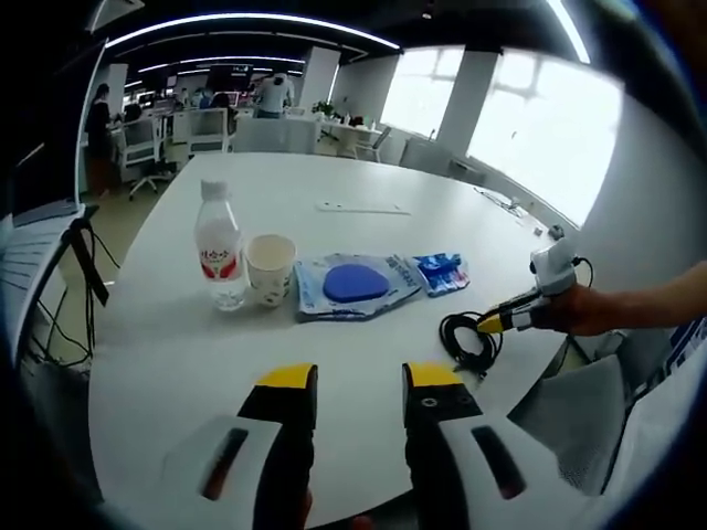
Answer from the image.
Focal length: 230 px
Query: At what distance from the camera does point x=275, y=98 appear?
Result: ~2.05 m
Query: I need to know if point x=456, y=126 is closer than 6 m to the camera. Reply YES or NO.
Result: YES
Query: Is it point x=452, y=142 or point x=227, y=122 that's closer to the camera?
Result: point x=227, y=122
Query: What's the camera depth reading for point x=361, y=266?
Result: ~0.41 m
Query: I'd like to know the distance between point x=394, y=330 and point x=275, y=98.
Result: ~2.82 m
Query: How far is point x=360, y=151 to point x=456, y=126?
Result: ~1.44 m
